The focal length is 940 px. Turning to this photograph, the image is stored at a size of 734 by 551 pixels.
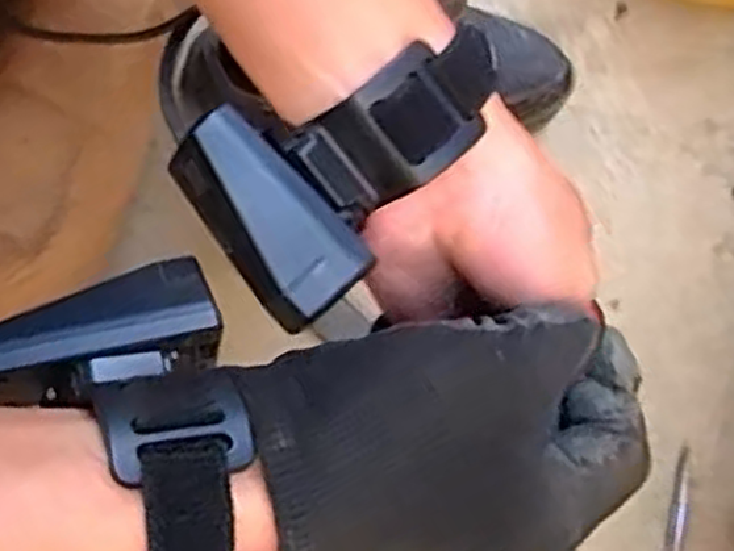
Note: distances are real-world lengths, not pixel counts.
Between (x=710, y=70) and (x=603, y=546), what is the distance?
1.210ft

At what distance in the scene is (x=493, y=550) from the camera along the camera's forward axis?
26.5cm

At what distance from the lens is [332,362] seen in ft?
0.809

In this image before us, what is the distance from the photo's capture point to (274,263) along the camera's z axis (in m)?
0.284

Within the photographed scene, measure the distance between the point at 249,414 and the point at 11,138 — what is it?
303 millimetres

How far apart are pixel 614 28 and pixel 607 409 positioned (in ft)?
1.762

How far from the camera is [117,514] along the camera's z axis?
7.99 inches

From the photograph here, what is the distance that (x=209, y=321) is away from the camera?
0.266 meters

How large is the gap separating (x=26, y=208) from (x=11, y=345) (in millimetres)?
239

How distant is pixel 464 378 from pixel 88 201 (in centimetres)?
29.5

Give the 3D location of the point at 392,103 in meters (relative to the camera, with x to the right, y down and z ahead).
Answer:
(0.006, -0.051, 0.281)

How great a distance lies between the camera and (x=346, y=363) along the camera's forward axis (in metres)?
0.247

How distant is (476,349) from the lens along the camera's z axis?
0.859ft

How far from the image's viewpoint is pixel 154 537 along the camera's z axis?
0.206 metres

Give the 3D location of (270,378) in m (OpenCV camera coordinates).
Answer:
(-0.025, 0.026, 0.238)

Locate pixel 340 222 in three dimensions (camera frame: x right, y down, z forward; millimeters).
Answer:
(-9, -16, 290)

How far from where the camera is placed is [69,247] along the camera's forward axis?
0.480 m
